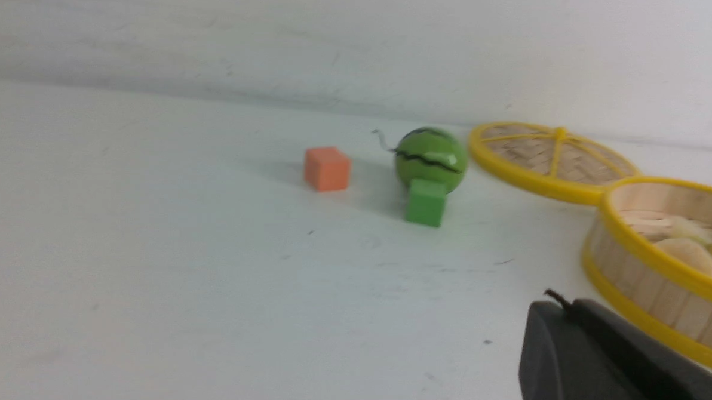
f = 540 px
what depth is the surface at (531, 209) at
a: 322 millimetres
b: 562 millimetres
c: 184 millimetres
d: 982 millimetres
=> b: 562 millimetres
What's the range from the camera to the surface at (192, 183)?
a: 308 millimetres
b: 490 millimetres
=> b: 490 millimetres
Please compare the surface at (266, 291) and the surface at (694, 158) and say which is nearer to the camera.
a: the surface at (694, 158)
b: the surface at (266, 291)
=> b: the surface at (266, 291)
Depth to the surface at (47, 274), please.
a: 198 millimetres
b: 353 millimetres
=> b: 353 millimetres
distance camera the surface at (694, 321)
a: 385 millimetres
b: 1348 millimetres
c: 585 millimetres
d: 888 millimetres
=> a: 385 millimetres
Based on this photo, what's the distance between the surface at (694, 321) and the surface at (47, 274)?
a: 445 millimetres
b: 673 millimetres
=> a: 445 millimetres
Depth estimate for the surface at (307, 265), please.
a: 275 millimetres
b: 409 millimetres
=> b: 409 millimetres
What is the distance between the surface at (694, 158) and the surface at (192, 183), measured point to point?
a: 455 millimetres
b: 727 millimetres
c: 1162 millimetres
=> b: 727 millimetres
